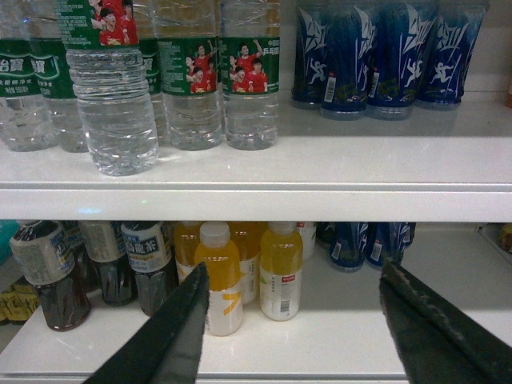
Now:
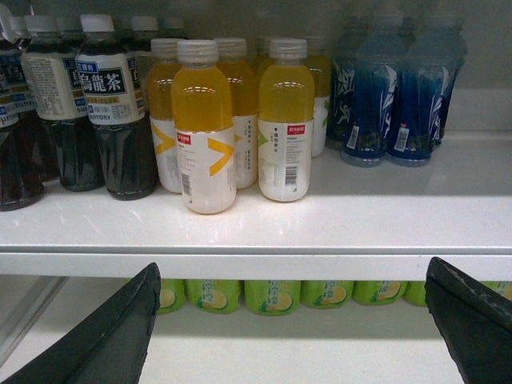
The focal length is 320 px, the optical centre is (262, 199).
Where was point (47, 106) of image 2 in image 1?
[97, 254]
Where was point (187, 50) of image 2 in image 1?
[208, 237]
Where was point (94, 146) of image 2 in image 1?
[130, 274]
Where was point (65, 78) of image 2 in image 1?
[111, 234]
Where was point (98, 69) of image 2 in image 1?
[140, 240]
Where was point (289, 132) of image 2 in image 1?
[283, 281]
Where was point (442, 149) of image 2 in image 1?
[412, 247]
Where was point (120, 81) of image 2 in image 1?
[155, 244]
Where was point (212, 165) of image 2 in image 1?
[225, 308]
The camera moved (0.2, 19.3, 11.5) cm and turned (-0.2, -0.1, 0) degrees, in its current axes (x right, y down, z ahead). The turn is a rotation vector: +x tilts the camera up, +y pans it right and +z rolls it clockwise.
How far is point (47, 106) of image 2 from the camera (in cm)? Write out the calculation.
Match in image 1: (97, 254)
Lens distortion: small
With the camera's turn undone = (97, 254) rotated by (0.2, 0.1, 0) degrees = (98, 253)
Disparity in y = 253 − 106 = 147 px
Pixels from centre = 253 − 199 = 54 px
Depth = (focal length × move down − pixels from centre × move ahead) / disparity = (320 × 19.3 − 54 × 11.5) / 147 = (6176 − 621) / 147 = 5555 / 147 = 37.8 cm
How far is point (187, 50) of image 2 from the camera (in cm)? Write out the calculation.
Match in image 1: (208, 237)
Lens distortion: small
With the camera's turn undone = (208, 237) rotated by (0.2, 0.1, 0) degrees = (209, 236)
Disparity in y = 236 − 50 = 186 px
Pixels from centre = 236 − 199 = 37 px
Depth = (focal length × move down − pixels from centre × move ahead) / disparity = (320 × 19.3 − 37 × 11.5) / 186 = (6176 − 425.5) / 186 = 5750.5 / 186 = 30.9 cm
